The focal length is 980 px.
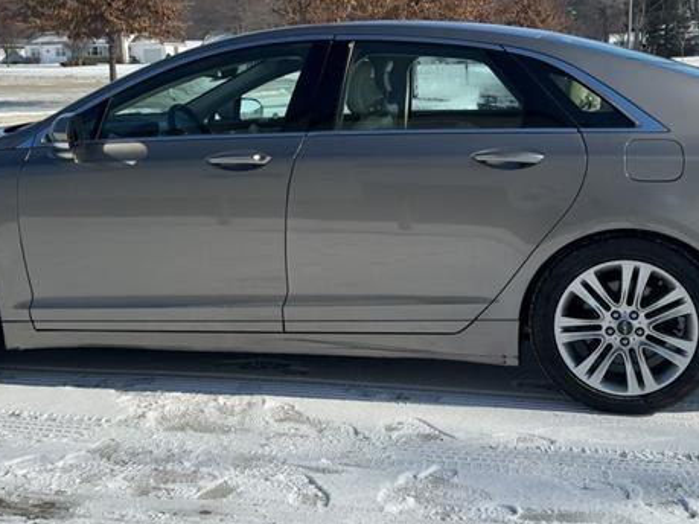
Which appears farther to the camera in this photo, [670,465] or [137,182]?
[137,182]

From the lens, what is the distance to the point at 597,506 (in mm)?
3315

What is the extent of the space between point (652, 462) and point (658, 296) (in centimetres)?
70

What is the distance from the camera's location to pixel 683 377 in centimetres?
396

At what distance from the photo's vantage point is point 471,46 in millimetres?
4162

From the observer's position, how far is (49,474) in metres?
3.69

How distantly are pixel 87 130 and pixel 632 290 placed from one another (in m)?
2.49

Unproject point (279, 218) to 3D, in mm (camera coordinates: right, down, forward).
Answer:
(-296, -185, 4169)

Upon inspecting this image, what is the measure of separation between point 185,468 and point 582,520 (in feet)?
4.84

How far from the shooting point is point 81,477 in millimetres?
3655

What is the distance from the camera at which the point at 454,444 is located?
12.7 feet

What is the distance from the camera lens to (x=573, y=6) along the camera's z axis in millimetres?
77549

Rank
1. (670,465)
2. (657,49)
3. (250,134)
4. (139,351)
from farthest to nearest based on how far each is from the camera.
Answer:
(657,49)
(139,351)
(250,134)
(670,465)

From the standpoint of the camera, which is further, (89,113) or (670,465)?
(89,113)

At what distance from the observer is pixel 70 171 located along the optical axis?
442 centimetres

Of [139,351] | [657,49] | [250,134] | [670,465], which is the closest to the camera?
[670,465]

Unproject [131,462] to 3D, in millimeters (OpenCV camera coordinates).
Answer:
(-825, 760, 3777)

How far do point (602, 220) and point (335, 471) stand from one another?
1438 mm

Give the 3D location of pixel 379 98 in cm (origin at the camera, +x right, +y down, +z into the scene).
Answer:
(13, -71, 422)

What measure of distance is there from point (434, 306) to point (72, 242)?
1.65 meters

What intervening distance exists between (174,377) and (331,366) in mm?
753

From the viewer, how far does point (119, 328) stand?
14.6 feet

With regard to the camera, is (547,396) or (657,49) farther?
(657,49)
